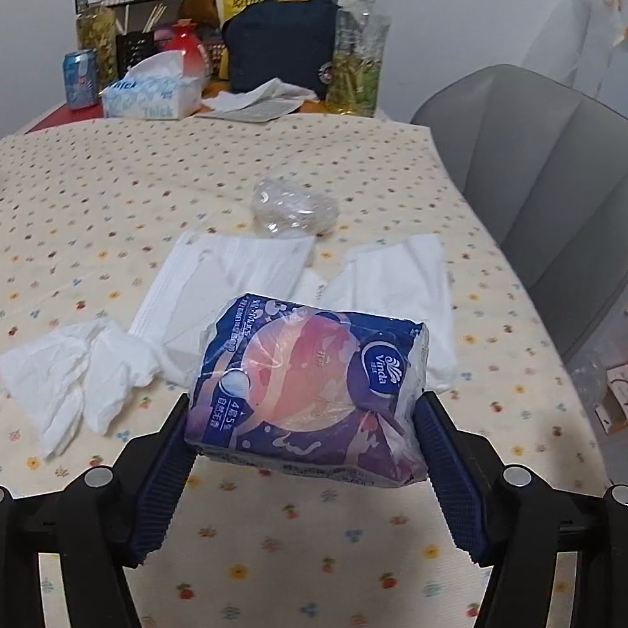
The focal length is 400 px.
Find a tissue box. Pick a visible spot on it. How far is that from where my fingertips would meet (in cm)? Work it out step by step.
Where the fingertips would meet: pixel (304, 402), depth ~ 13.1 cm
Tissue box: pixel (300, 390), depth ~ 11.0 cm
Ahead = object depth - fingertip depth = 11.0 - 13.1 = -2.1 cm
Right of the fingertips ~ -0.1 cm
Down from the fingertips ~ -0.9 cm
Total distance = sqrt(ahead**2 + right**2 + down**2) = sqrt((-2.1)**2 + (-0.1)**2 + (-0.9)**2) = 2.3 cm
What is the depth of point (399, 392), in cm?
10.9
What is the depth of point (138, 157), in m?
0.43
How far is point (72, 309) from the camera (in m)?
0.24
